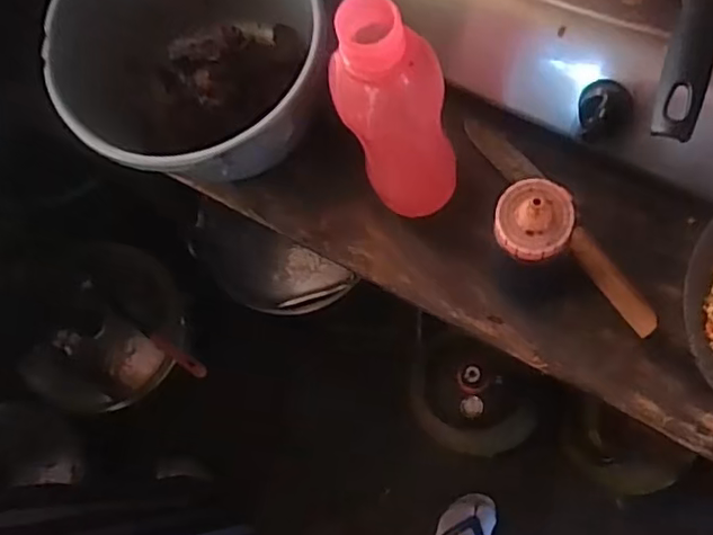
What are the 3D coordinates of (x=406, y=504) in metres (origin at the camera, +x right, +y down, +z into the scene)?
(0.102, 0.480, 1.269)

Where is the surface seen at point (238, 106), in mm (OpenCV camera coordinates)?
(-99, -140, 653)

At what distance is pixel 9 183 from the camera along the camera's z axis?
1.374 m

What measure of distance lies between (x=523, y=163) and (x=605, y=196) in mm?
84

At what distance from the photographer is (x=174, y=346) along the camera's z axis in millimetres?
1256

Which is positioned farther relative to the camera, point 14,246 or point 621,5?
point 14,246

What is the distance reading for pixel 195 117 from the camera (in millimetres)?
674

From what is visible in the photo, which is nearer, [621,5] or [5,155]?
[621,5]

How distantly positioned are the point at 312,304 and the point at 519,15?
29.84 inches

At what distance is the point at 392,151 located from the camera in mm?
537

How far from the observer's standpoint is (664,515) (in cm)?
110.9

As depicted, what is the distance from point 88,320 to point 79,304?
0.031 metres

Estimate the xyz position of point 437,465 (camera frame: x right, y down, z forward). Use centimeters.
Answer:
(16.6, 40.0, 126.3)

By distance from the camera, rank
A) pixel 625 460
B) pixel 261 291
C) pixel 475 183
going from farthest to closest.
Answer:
pixel 261 291 → pixel 625 460 → pixel 475 183

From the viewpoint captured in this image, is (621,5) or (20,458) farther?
(20,458)

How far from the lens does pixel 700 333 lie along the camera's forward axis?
51.2cm

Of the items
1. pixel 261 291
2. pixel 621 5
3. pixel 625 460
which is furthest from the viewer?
pixel 261 291

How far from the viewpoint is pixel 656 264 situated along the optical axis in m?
0.581

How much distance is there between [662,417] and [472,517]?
0.747m

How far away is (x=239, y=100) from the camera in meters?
0.654

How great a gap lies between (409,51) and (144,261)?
35.78 inches

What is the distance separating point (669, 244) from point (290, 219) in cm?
37.3

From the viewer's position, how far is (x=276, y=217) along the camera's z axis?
0.692 meters
